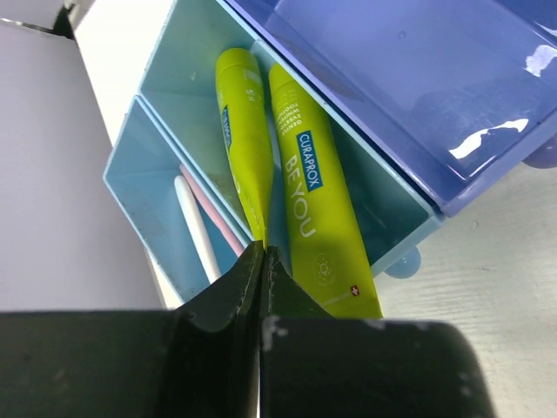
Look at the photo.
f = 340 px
depth reading for the spot at 257,125 - 6.6 inches
deeper of the spot at 266,302 and the spot at 264,206 - the spot at 264,206
depth to the spot at 499,14 - 6.0 inches
the spot at 258,18 z-depth - 6.2 inches
